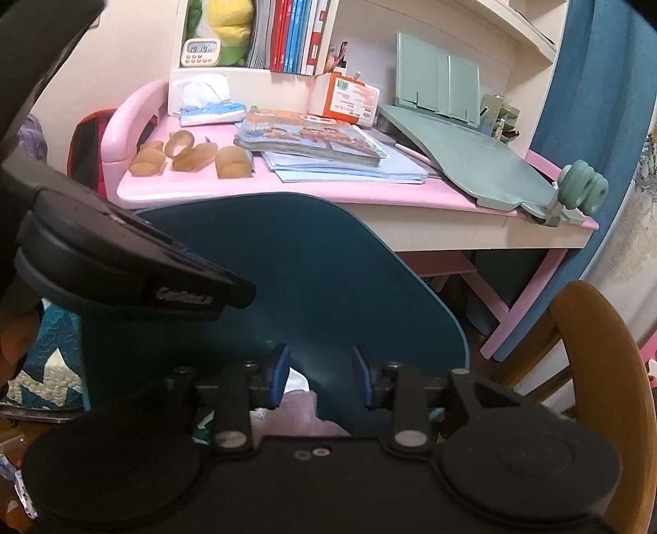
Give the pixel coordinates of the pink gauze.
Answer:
(300, 415)

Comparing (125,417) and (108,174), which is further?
(108,174)

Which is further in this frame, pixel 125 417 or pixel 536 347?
pixel 536 347

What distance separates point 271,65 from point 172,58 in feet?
0.650

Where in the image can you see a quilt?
(45, 370)

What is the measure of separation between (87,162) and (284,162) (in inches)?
24.64

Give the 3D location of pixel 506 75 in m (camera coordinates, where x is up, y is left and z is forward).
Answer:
(0.757, -0.679, 0.794)

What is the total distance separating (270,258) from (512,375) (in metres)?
0.337

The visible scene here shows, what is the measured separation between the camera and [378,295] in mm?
261

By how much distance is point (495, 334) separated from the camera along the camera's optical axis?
1.109m

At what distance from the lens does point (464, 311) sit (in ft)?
4.253

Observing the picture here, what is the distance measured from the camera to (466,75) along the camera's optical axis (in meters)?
0.672

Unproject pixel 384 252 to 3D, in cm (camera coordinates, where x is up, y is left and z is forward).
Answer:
(2.2, -5.0, 24.6)

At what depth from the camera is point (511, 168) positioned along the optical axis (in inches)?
21.99

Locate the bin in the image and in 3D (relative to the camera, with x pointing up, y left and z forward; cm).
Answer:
(329, 267), at (1.2, -0.6, 29.8)

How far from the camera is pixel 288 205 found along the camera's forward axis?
0.276m

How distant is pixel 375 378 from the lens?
97 mm

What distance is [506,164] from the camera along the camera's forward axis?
1.832ft

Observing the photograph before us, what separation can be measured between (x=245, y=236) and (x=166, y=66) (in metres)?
0.644

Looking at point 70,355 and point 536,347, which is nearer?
point 536,347
